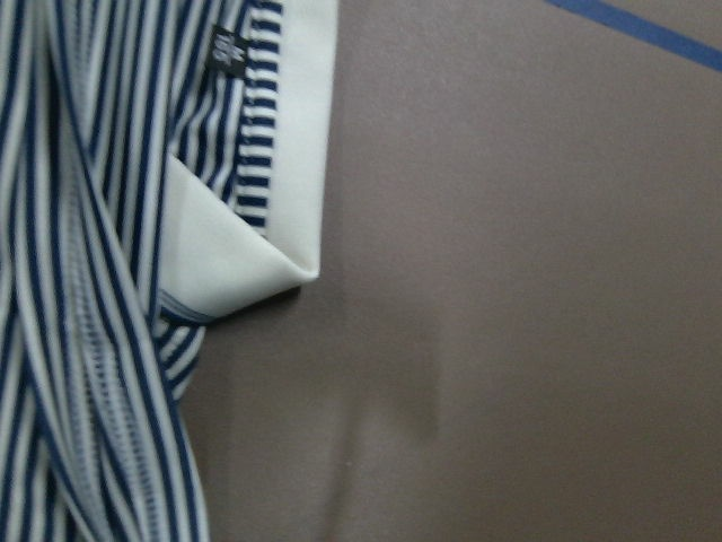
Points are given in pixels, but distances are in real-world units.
Query: What's the spatial distance between point <382, 363> and point <407, 59>?
Result: Approximately 11.7 centimeters
Query: Estimate, in the real 3D scene, the distance from point <472, 455> to point <428, 232>.
Result: Approximately 8.9 centimeters
Query: What depth does the camera see point <472, 455> at?
Result: Approximately 20.4 centimeters
Query: I want to know how far point <357, 213> is from point <311, 466>.
Result: Approximately 9.3 centimeters
Query: Which of these is closer to the viewer: point <311, 466> or point <556, 156>?
Result: Point <311, 466>
Query: From the camera, how far is point <357, 213>?
Result: Approximately 19.4 centimeters
Query: I'd like the distance from the camera to point <428, 232>.
Result: Approximately 20.2 centimeters
